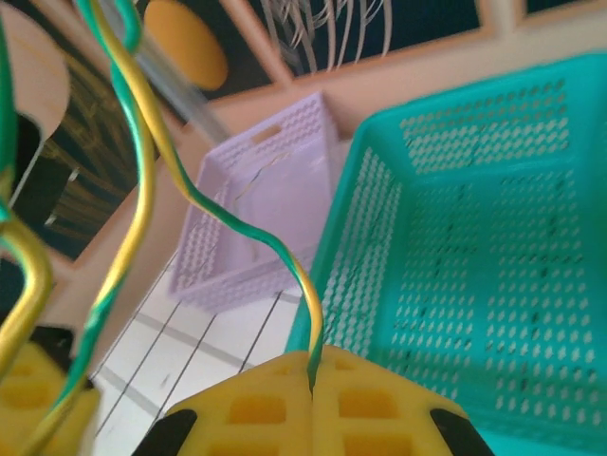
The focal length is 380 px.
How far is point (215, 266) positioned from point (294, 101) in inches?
13.00

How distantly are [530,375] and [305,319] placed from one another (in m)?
0.190

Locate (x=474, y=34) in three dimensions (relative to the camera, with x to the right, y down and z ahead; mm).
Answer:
(207, -238, 449)

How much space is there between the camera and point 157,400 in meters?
0.513

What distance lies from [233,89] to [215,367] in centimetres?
51.6

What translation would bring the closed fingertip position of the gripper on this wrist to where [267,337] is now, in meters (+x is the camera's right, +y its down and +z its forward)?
(-0.047, 0.100, 0.385)

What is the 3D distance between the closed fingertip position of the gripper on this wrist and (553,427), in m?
0.284

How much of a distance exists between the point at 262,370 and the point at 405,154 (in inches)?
17.29

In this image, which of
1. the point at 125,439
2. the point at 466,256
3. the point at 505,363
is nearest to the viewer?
the point at 505,363

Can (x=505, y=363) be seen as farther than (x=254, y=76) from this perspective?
No

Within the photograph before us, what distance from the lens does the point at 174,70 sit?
29.82 inches

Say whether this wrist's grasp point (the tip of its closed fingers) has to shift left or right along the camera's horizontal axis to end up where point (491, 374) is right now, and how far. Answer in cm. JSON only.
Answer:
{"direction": "right", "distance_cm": 16.0}

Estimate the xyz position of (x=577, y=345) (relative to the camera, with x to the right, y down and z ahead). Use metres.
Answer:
(0.221, 0.092, 0.300)

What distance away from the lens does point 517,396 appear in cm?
30.0

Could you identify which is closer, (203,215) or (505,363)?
(505,363)

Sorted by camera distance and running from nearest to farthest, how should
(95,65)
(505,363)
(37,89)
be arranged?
1. (505,363)
2. (37,89)
3. (95,65)

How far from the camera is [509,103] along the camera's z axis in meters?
0.389

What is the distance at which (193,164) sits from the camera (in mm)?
832

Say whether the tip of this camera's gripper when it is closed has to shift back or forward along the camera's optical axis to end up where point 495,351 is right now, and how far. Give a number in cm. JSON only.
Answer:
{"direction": "forward", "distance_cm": 23.5}

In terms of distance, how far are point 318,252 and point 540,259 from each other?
0.698ft

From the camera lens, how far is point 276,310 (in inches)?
19.62

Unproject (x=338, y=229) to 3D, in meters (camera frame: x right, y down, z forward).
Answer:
(0.036, -0.003, 0.384)

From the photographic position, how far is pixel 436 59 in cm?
49.7

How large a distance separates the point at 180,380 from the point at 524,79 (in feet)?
1.789

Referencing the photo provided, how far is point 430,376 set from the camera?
13.57 inches

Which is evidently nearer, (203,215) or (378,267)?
(378,267)

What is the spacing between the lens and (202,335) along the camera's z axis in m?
0.545
